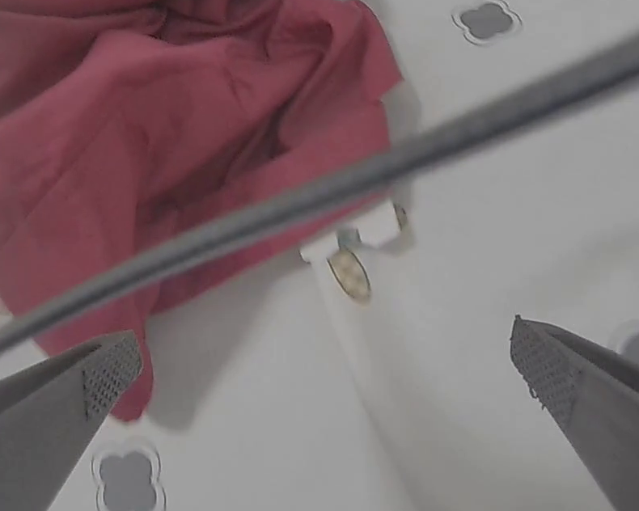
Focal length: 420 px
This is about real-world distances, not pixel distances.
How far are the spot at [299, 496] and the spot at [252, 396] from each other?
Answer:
approximately 5.0cm
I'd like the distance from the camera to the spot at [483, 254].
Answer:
approximately 19.5cm
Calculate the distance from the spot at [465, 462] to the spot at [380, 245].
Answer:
approximately 10.5cm
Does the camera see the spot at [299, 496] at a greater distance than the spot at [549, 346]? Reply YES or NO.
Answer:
YES
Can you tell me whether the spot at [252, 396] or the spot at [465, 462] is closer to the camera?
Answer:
the spot at [465, 462]
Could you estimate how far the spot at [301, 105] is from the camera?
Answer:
approximately 21.5cm
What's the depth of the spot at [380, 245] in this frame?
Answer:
approximately 20.9cm
